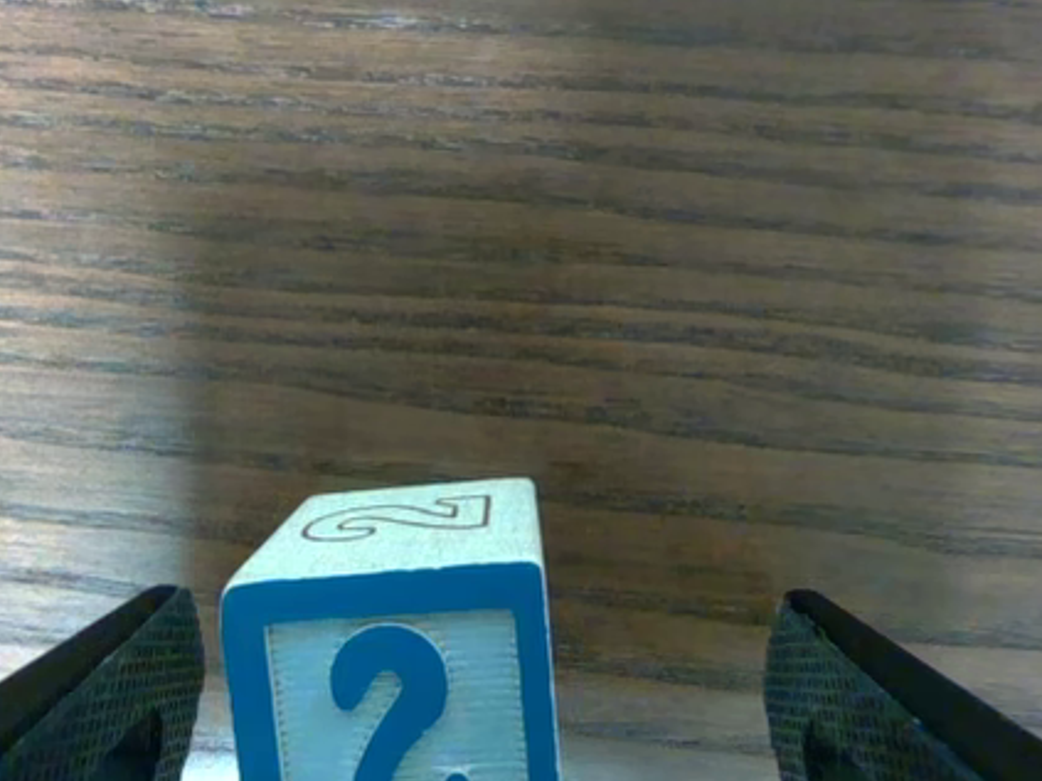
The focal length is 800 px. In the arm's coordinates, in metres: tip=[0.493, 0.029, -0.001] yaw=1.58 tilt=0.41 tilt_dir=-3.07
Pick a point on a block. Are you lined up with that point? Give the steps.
Block: pixel (385, 602)
Spot straight below the gripper: (468, 631)
Error right in the picture ≈ -0.006 m
Error up in the picture ≈ 0.013 m
Picture right, in the arm's axes = (cos(yaw), sin(yaw)) = (cos(1.58), sin(1.58)) = (-0.009, 1.000)
Picture up, in the arm's axes = (-sin(yaw), cos(yaw)) = (-1.000, -0.009)
Move = error right · picture right + error up · picture up = -0.006 · (-0.009, 1.000) + 0.013 · (-1.000, -0.009) = (-0.013, -0.006) m
Target = tip + move = (0.493, 0.029) + (-0.013, -0.006) = (0.480, 0.023) m
Length of the move = √((-0.013)² + (-0.006)²) = 0.014 m
Lined up (within 0.02 m)? 0.014 < 0.02, so yes
